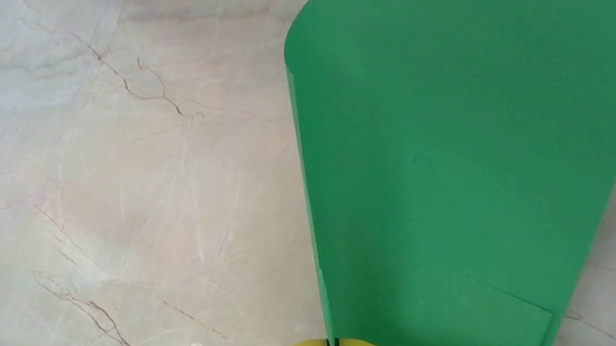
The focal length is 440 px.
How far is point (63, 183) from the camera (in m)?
0.153
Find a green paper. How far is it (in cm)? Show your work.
Position in the image: (473, 66)
Opposite edges: (285, 49), (615, 175)
Apparent size = √((615 − 285)² + (175 − 49)²) = 353 px
Physical size ≈ 10.0 cm
Depth = focal length × physical size ÷ apparent size = 440 × 10.0 ÷ 353 = 12.5 cm
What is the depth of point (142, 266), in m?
0.132
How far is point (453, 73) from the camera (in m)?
0.118
